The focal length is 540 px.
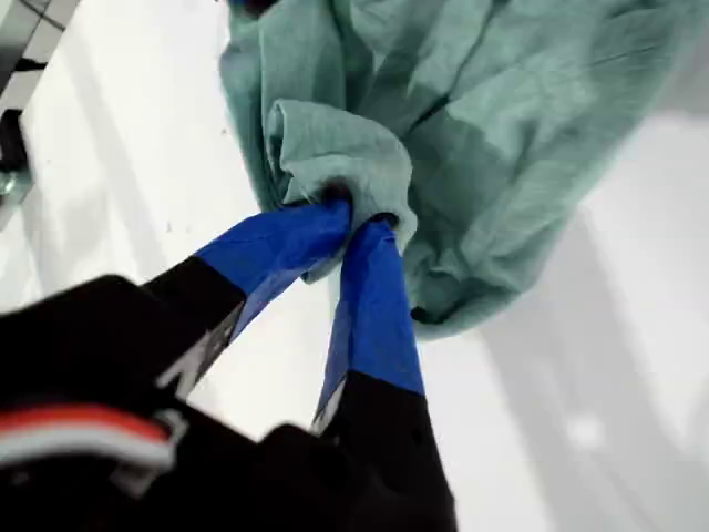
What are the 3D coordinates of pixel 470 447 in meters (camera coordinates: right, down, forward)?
(0.063, 0.096, 0.288)

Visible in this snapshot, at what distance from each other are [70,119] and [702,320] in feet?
1.749

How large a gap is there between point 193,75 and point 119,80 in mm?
101

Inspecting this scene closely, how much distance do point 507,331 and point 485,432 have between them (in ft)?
0.179

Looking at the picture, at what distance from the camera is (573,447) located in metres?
0.257

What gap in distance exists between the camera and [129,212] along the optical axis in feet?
1.532

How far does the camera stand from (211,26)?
395mm

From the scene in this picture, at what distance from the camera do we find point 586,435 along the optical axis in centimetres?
25.3

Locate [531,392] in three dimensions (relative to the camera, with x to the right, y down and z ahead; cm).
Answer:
(8.8, 6.2, 26.8)

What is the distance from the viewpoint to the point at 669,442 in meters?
0.233

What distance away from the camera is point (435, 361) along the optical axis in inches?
11.72

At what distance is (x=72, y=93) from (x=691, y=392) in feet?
1.776

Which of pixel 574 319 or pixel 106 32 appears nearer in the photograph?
pixel 574 319

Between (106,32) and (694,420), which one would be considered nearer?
(694,420)

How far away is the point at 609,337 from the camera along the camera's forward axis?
24.6 cm

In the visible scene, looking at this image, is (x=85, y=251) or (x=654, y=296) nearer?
(x=654, y=296)

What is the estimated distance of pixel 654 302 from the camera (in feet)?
0.773

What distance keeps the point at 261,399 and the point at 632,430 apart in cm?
23.0

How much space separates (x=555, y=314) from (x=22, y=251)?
0.585m

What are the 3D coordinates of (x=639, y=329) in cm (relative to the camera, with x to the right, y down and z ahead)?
(12.6, 2.8, 23.9)

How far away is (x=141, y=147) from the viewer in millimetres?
455

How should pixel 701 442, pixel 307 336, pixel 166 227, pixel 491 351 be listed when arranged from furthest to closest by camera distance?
pixel 166 227, pixel 307 336, pixel 491 351, pixel 701 442

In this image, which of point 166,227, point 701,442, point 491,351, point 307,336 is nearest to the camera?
point 701,442
